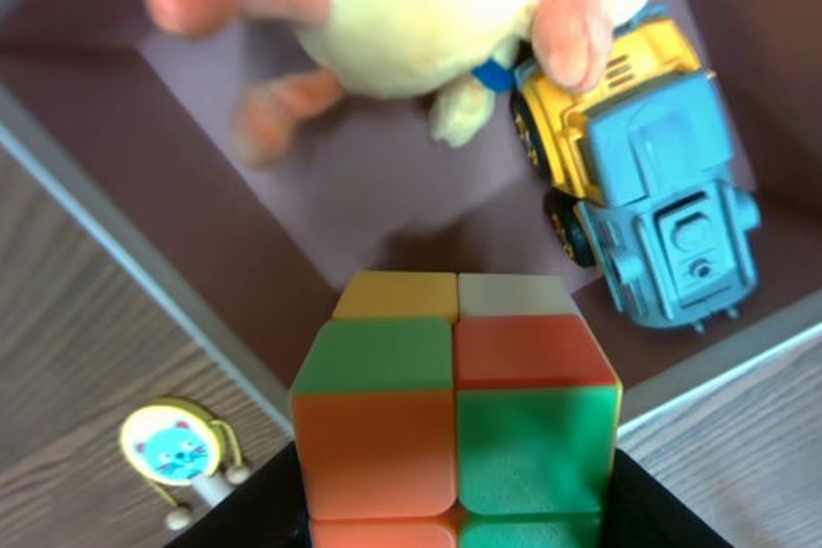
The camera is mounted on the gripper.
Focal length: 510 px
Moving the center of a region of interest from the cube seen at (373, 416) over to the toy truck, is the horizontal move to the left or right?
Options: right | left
right
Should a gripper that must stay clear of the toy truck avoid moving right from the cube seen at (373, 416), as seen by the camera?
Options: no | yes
yes
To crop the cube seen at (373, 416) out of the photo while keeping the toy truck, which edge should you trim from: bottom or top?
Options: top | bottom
bottom
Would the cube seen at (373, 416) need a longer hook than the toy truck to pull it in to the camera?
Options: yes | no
no
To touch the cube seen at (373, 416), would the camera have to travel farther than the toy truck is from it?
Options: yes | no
no
